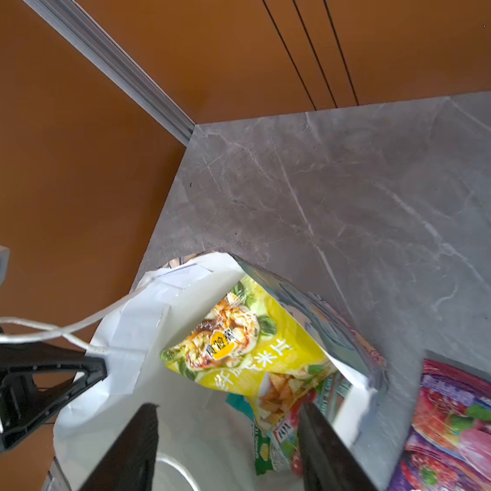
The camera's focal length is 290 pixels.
Find: distance between gripper tips and the yellow snack packet at x=253, y=351. (in inches) Digits only.

6.3

